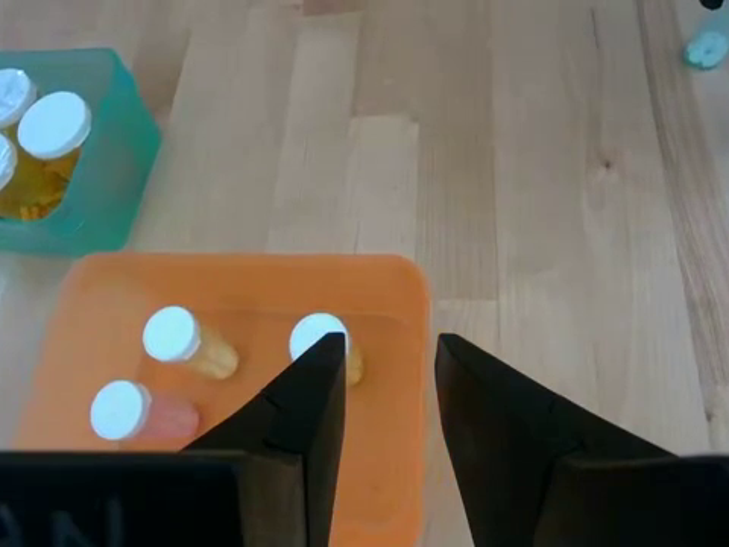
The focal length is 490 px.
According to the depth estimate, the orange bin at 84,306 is 25.5 cm from the camera.
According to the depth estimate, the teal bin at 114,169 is 30.9 cm from the camera.
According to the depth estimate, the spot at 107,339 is 27.3 cm from the camera.
